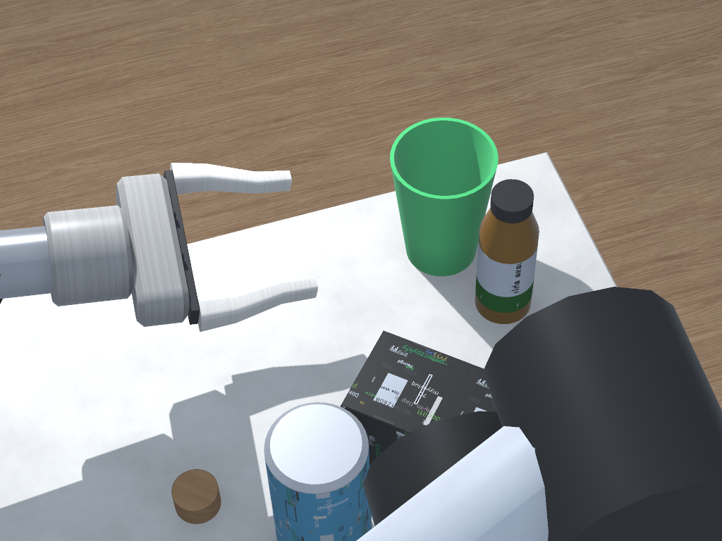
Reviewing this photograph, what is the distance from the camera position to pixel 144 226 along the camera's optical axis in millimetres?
1014

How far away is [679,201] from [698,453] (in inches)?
62.07

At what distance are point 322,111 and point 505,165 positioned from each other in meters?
1.166

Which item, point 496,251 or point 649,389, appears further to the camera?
point 496,251

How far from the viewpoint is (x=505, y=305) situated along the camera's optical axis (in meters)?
1.117

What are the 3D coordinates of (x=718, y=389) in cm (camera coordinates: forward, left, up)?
(204.4, -48.9, -16.3)

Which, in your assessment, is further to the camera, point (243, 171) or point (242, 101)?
point (242, 101)

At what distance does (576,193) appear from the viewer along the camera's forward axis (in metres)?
2.259

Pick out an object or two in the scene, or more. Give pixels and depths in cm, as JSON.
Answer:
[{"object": "cup", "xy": [443, 171], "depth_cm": 115.5}, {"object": "cylinder", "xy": [196, 496], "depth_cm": 103.0}]

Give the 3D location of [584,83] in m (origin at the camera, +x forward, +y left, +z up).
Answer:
(2.396, -0.359, 0.300)

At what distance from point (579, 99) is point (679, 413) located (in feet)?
5.560

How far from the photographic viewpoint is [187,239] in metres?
2.223

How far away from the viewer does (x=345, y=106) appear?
2377 millimetres

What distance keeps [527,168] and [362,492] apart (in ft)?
1.259

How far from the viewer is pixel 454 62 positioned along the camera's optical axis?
7.976 feet

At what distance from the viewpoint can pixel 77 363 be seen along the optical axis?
1124 mm

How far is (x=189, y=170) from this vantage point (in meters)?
1.054

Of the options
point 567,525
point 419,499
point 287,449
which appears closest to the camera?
point 567,525
